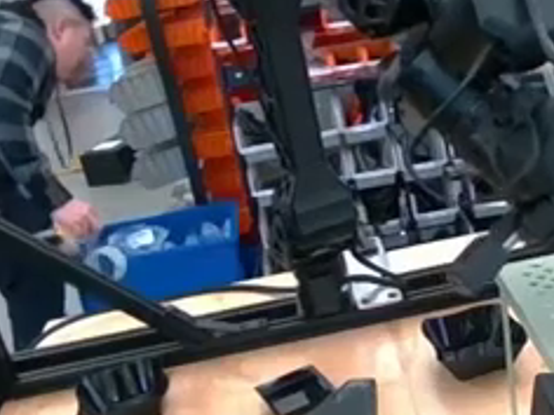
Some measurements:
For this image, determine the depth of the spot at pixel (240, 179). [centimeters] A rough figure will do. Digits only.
273
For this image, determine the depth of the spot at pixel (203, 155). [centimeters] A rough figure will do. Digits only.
273
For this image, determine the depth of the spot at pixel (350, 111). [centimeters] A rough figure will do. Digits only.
235
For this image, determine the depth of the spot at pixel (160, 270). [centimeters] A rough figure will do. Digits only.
233
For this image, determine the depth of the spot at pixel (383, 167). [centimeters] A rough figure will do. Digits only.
235
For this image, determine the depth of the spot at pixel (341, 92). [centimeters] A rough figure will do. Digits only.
234
